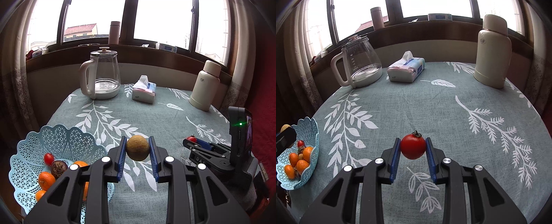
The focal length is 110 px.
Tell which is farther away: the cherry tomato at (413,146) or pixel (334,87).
Pixel (334,87)
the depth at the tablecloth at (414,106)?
Approx. 23.5 centimetres
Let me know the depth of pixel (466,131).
Approx. 17.2 centimetres
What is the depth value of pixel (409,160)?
Approx. 15.1 centimetres
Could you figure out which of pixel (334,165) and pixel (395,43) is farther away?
Pixel (395,43)
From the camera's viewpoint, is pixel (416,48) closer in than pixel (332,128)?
No
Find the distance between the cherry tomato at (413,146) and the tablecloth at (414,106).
Approx. 13.7 centimetres
